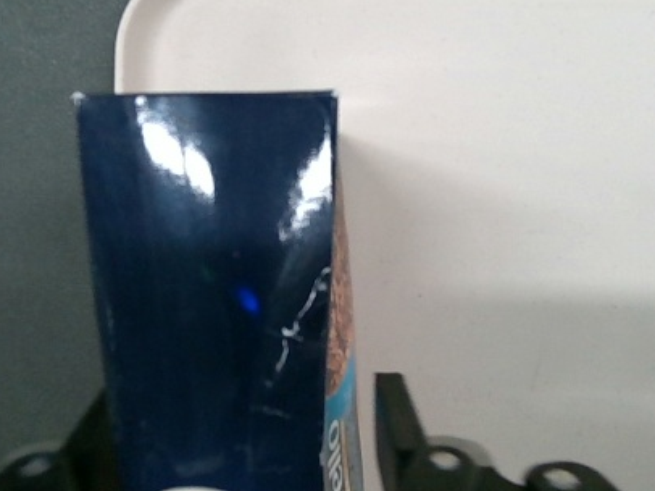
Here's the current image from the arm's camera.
how far is the tray near x=550, y=117 in front of gripper along the direction its pointing
(in meters) Format: JSON
=> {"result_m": 0.053}
how much do i slide the jaws over and up or down so they're lined up on the box near x=213, y=280
(in meters) Format: JSON Count right and down as positive.
=> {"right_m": -0.004, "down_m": -0.042}
In the wrist camera image, what side-to-side and up-down translation aligns the tool tip with the tray near x=550, y=117? (in meters) Format: JSON Count right and down as positive.
=> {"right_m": 0.096, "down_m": -0.068}
